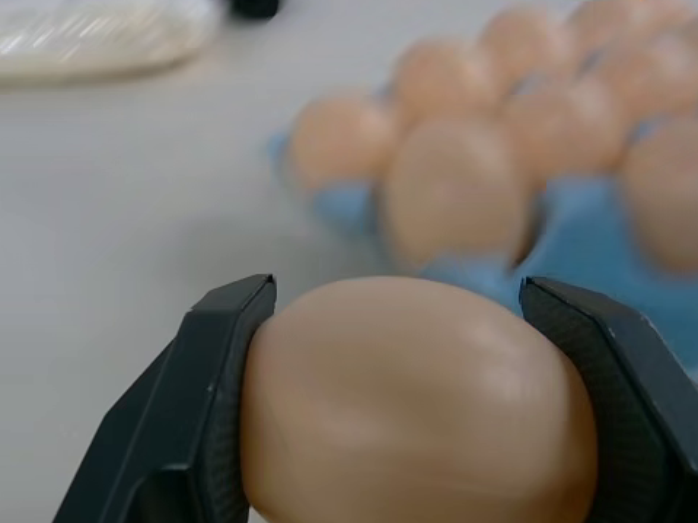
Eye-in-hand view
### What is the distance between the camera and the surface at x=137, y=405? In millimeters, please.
66 millimetres.

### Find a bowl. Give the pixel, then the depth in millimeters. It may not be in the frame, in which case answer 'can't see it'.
can't see it

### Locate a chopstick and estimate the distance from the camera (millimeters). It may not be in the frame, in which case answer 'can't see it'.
can't see it

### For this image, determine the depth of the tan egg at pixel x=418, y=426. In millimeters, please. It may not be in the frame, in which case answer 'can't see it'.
66 millimetres.

